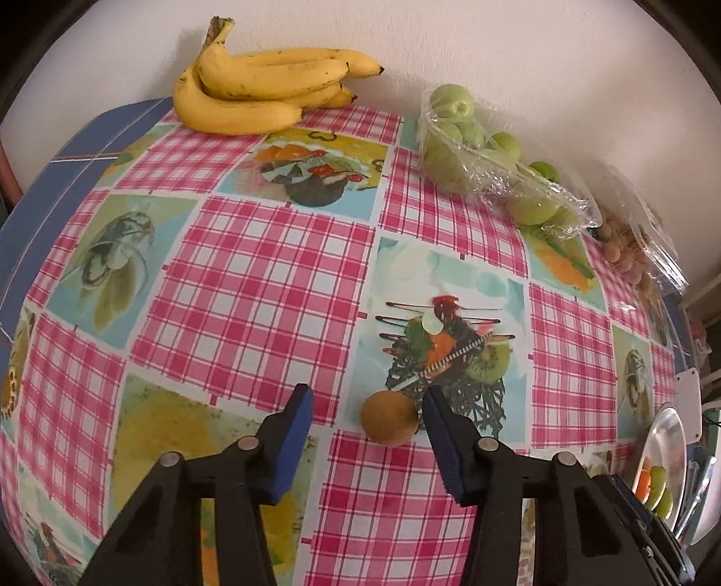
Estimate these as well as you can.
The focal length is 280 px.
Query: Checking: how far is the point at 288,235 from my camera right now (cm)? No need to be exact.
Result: 16 centimeters
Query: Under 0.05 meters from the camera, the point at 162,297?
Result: no
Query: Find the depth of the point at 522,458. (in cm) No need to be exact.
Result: 7 centimeters
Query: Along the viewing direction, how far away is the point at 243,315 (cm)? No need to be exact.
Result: 14 centimeters
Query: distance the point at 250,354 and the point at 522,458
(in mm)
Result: 126 millimeters
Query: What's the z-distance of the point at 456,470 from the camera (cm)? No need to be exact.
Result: 7 centimeters
